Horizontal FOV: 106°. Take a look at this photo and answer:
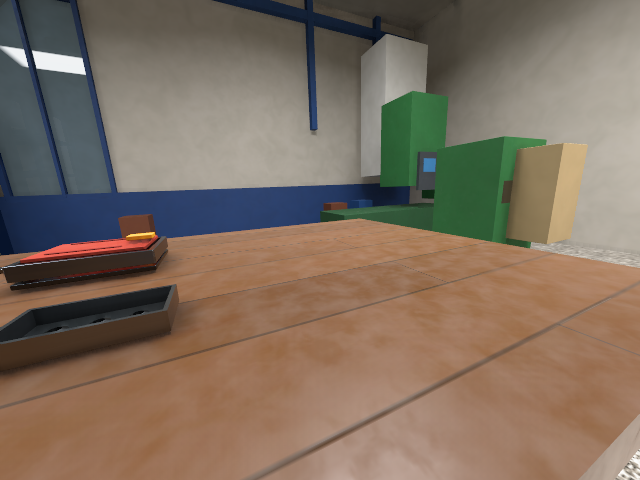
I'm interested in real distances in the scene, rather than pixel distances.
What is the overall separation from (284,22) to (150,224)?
442.4 cm

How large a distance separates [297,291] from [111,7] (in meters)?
5.657

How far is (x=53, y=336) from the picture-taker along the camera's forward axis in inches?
9.56

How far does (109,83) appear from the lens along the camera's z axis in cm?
370.7

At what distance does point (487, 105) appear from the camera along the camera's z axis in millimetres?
4489

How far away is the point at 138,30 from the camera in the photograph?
12.255 feet

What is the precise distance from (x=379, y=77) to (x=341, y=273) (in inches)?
205.96

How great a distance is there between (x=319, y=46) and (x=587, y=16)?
4090 mm

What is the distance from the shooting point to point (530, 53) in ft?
12.563

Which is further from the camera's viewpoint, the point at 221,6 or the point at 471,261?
the point at 221,6

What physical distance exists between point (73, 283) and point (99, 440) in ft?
1.471

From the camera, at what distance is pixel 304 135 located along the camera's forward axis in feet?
16.733

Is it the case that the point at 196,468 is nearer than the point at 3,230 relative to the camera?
Yes

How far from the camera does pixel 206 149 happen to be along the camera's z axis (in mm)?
4401

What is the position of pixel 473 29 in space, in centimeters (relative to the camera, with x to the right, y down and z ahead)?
(290.7, -398.6, 454.7)

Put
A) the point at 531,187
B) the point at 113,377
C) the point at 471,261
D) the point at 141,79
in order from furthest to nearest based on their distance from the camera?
1. the point at 141,79
2. the point at 531,187
3. the point at 471,261
4. the point at 113,377

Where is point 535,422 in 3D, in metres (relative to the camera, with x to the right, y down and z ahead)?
(0.148, 0.126, 0.165)

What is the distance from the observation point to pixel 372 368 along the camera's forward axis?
0.220 m

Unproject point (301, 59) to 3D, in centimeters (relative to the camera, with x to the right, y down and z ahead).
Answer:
(-37.0, -361.0, 480.3)

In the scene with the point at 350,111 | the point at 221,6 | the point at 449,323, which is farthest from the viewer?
the point at 350,111

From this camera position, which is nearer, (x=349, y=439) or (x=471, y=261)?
(x=349, y=439)

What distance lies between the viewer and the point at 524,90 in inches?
155.79

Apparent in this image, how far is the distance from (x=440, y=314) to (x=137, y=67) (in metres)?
5.437
